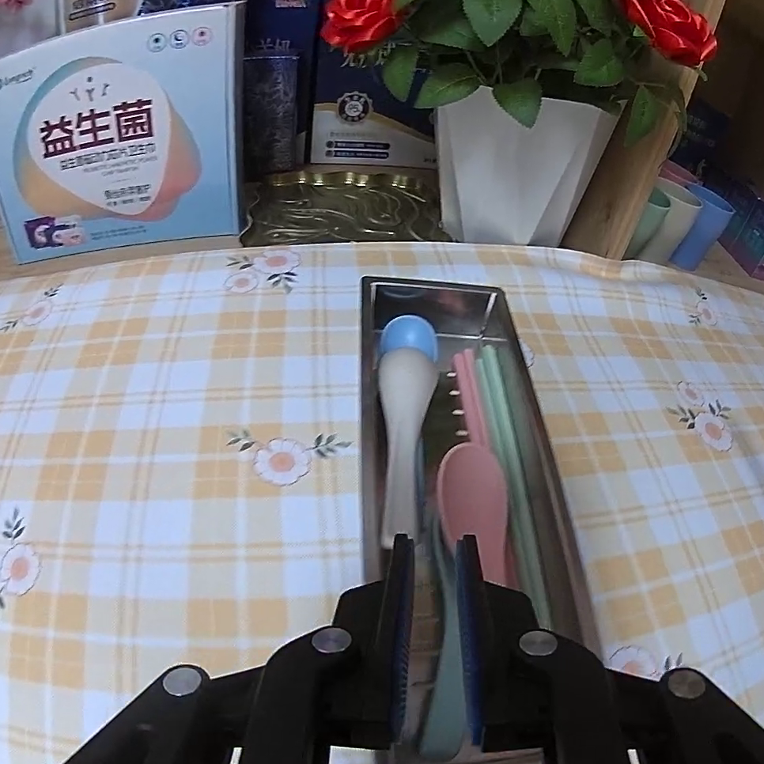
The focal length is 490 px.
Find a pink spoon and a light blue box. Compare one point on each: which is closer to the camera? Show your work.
Pink spoon: pixel (472, 495), depth ≈ 23.4 cm
Light blue box: pixel (111, 130), depth ≈ 30.7 cm
Compare the depths: 23.4 < 30.7
Closer to the camera: pink spoon
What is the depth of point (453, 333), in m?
0.342
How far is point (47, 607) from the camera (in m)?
0.176
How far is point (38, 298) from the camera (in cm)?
30.6
